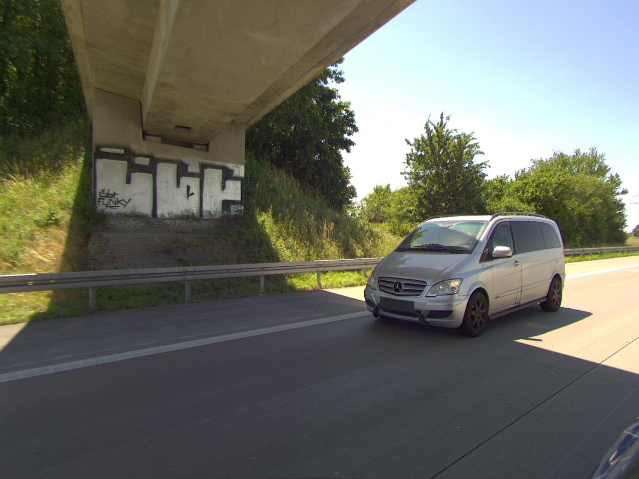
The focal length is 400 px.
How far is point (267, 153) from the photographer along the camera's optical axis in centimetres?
2487

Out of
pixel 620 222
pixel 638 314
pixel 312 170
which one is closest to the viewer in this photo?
pixel 638 314

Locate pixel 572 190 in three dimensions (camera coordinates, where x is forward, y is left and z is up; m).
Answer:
(37.90, -24.12, 4.53)

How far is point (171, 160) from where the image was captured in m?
15.3

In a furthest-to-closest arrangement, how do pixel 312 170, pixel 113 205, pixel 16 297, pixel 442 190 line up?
pixel 442 190 > pixel 312 170 > pixel 113 205 > pixel 16 297

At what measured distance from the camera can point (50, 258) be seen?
10559 mm

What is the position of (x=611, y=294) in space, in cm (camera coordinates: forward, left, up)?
(1014, -743, -134)

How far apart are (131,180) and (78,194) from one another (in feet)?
5.91

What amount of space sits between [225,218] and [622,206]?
4981 cm

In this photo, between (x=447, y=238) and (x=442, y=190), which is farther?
(x=442, y=190)

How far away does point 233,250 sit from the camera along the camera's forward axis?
1410 cm

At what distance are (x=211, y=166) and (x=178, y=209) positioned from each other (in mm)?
2218

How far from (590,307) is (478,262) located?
3.91 metres

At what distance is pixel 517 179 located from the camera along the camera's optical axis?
119 feet

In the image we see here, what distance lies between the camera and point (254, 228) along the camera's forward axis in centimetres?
1515

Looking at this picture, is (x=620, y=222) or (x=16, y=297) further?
(x=620, y=222)

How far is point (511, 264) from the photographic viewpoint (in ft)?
21.8

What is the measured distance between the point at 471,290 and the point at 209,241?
10185 millimetres

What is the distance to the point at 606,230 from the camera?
4273 centimetres

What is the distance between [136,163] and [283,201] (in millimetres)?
6508

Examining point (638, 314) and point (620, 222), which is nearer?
point (638, 314)

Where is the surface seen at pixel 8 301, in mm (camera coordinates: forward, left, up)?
(8388, 6588, -1267)

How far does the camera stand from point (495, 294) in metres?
6.26
